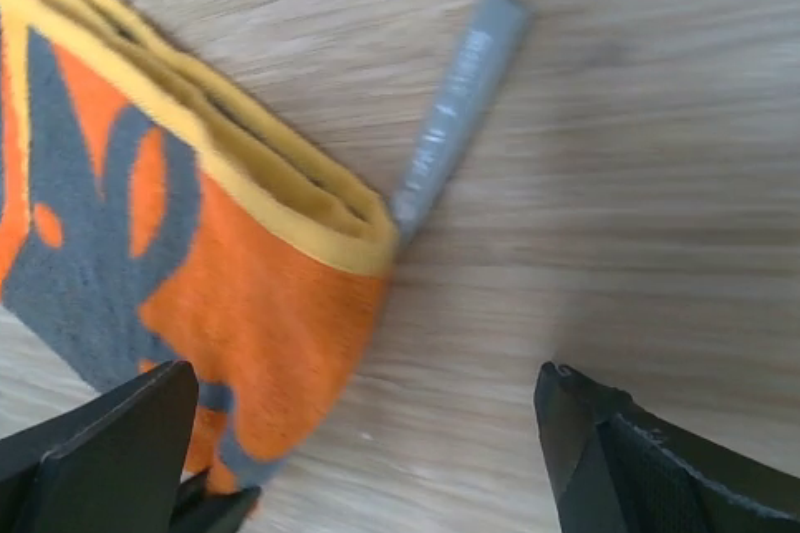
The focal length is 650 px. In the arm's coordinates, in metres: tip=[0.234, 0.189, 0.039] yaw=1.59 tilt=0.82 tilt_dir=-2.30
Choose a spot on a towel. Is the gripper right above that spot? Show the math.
Towel: pixel (120, 197)
Going straight down, the gripper lands at: (429, 345)
Gap right in the picture ≈ -0.110 m
Gap up in the picture ≈ 0.027 m
Picture right, in the arm's axes = (cos(yaw), sin(yaw)) = (cos(1.59), sin(1.59)) = (-0.019, 1.000)
Picture up, in the arm's axes = (-sin(yaw), cos(yaw)) = (-1.000, -0.019)
Move = gap right × picture right + gap up × picture up = -0.110 × (-0.019, 1.000) + 0.027 × (-1.000, -0.019) = (-0.025, -0.111) m
New position = tip + move = (0.234, 0.189) + (-0.025, -0.111) = (0.209, 0.078) m
Distance to move = √((-0.025)² + (-0.111)²) = 0.114 m
Lined up (within 0.02 m)? 0.114 ≥ 0.02, so no
